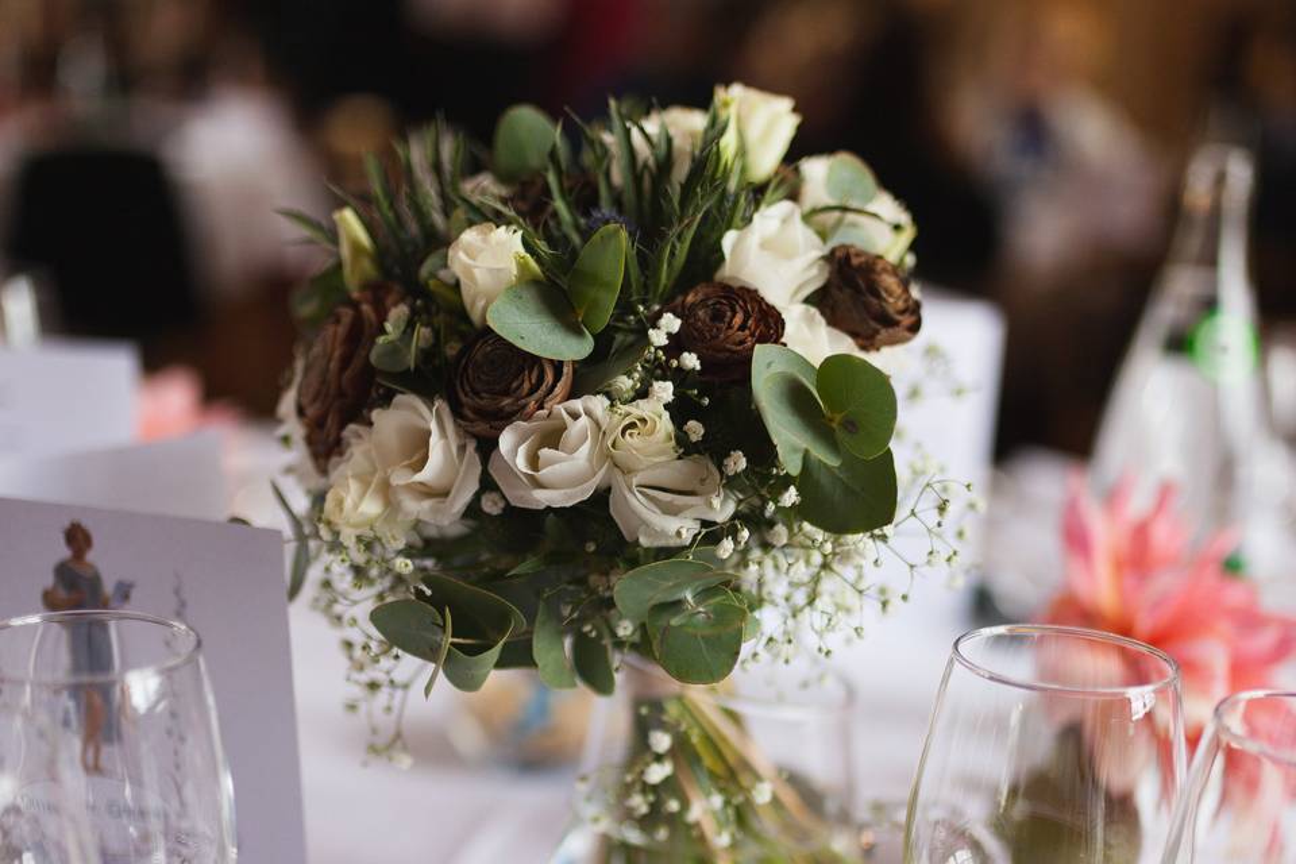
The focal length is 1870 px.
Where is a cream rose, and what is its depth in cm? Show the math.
Pixel: (425, 459)
Opposite edges: (396, 397), (455, 521)
Span in the image = √((455 − 396)² + (521 − 397)²) = 137 px
Physical span ≈ 4.3 cm
Depth = focal length × physical span ÷ span in the image = 1870 × 4.3 ÷ 137 = 58.7 cm
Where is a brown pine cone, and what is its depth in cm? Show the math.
Pixel: (340, 370)
Opposite edges: (315, 466), (373, 285)
Span in the image = √((373 − 315)² + (466 − 285)²) = 190 px
Physical span ≈ 6.2 cm
Depth = focal length × physical span ÷ span in the image = 1870 × 6.2 ÷ 190 = 61.0 cm
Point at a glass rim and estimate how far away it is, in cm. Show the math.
Pixel: (1064, 632)
Opposite edges: (953, 645), (1177, 670)
Span in the image = √((1177 − 953)² + (670 − 645)²) = 225 px
Physical span ≈ 6.9 cm
Depth = focal length × physical span ÷ span in the image = 1870 × 6.9 ÷ 225 = 57.3 cm
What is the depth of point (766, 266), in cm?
59.5
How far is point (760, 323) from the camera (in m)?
0.581
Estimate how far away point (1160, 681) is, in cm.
55.6
